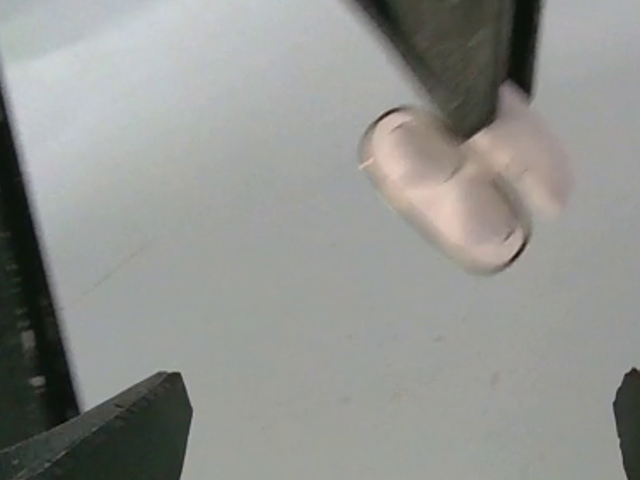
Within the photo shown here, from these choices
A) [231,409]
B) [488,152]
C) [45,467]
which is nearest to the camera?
[45,467]

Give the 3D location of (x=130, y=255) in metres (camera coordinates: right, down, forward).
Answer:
(-0.113, 0.010, 0.462)

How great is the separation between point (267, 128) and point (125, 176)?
9.4cm

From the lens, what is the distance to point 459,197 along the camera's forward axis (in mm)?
182

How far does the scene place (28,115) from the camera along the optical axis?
49.5 centimetres

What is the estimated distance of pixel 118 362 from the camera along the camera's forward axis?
455 mm

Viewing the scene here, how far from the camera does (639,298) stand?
38.1cm

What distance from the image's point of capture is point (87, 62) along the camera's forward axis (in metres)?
0.488

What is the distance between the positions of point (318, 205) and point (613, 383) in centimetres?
19.5

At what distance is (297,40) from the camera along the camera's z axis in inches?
17.87

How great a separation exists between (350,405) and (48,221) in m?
0.223

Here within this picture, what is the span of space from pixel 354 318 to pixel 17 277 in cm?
21.6

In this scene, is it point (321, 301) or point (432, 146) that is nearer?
point (432, 146)

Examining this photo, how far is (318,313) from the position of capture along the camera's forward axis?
1.399ft

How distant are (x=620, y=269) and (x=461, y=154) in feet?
0.794

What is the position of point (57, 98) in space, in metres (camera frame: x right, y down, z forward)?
(-0.163, -0.088, 0.491)

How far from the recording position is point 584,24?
41.0 cm

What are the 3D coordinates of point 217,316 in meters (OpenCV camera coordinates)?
(-0.059, 0.046, 0.442)

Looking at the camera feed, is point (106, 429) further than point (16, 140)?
No

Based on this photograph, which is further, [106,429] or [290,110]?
[290,110]

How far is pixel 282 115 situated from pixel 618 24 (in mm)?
200

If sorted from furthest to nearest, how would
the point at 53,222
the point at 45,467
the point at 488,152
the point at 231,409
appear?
1. the point at 53,222
2. the point at 231,409
3. the point at 488,152
4. the point at 45,467

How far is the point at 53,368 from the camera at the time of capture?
46.6cm
